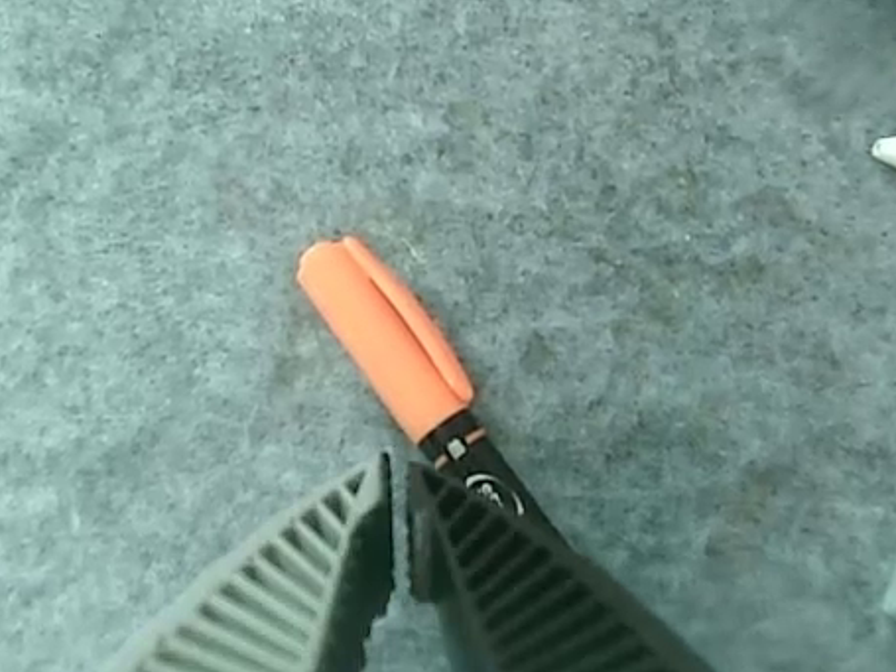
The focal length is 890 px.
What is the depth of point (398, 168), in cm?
17.9
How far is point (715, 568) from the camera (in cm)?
15.7
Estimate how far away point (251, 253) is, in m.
0.171
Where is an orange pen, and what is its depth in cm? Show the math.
Position in the image: (402, 353)
Endpoints: (392, 415), (462, 365)
Size in the image = sqrt((462 - 392)**2 + (415 - 365)**2) = 86 px
True size ~ 1.5 cm
Distance from the camera = focal length * true size / size in the image = 890 * 1.5 / 86 = 15.5 cm
